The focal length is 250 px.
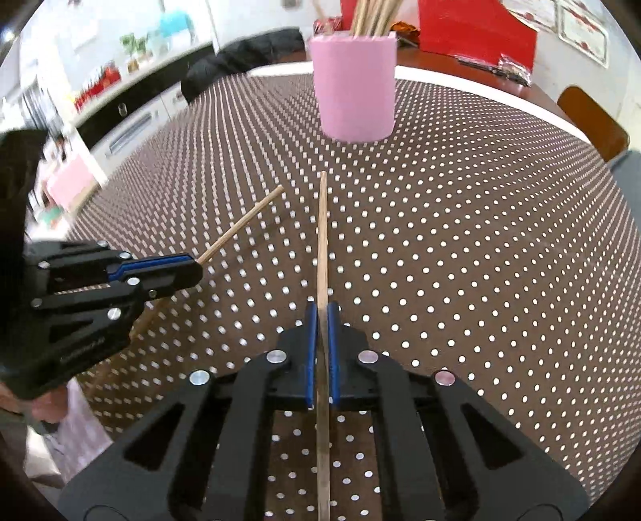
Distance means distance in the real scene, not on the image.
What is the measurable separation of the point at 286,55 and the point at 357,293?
2.625 ft

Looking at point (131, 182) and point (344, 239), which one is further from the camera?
point (131, 182)

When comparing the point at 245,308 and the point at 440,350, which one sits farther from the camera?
the point at 245,308

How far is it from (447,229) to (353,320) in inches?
3.69

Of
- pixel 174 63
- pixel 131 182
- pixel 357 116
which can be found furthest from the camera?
pixel 174 63

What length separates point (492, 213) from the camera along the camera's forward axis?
0.16 metres

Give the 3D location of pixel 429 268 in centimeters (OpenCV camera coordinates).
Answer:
(6.8, 1.3, 14.5)

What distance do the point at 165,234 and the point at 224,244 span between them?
0.07 meters

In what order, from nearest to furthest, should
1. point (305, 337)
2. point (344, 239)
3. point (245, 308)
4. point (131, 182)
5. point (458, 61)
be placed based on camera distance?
1. point (305, 337)
2. point (245, 308)
3. point (344, 239)
4. point (131, 182)
5. point (458, 61)

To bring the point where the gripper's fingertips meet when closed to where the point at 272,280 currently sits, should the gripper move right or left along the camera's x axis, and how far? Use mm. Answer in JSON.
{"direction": "left", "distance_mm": 32}

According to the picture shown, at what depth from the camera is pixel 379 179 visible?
7.71 inches

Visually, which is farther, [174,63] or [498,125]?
[174,63]

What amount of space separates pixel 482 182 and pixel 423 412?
0.20 m

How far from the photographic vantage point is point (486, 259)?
142 millimetres

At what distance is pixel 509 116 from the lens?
26.2 cm

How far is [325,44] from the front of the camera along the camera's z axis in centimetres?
15.9

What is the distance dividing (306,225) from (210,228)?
0.08 meters

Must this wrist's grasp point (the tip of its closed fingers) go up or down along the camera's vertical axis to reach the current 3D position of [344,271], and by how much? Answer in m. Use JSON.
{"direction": "up", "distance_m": 0.022}

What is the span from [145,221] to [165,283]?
145mm

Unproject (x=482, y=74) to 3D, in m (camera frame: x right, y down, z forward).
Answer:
(0.424, -0.454, 0.423)

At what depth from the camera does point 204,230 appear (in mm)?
189

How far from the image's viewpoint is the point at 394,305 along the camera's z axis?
0.14 m

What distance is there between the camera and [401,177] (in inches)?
7.72

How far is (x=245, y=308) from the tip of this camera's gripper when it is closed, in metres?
0.05

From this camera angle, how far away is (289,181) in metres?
0.21

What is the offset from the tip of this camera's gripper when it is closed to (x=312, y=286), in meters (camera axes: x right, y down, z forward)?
(-0.006, -0.013, 0.020)

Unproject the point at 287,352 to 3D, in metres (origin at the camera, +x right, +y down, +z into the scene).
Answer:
(-0.012, 0.038, 0.084)
